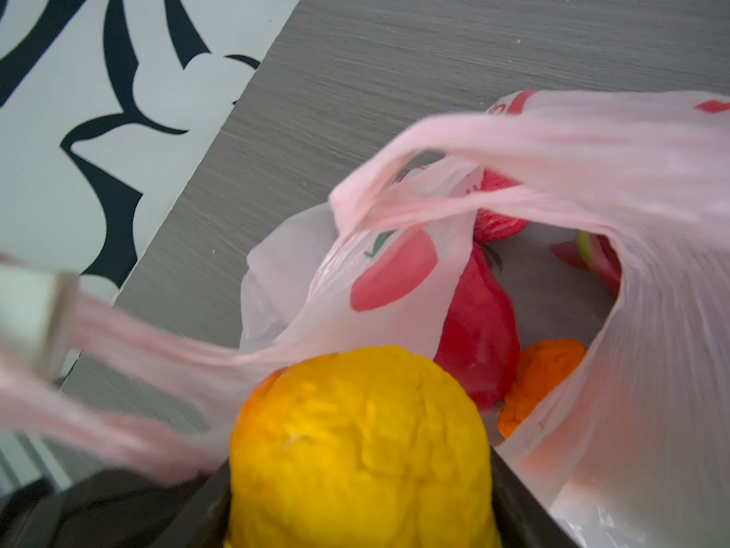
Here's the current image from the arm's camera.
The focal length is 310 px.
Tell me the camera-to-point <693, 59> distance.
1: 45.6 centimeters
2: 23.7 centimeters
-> 2
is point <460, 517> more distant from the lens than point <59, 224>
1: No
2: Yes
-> 1
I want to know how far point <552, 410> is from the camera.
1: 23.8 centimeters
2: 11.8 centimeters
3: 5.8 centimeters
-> 2
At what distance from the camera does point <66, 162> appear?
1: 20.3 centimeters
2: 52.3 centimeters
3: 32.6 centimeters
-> 3
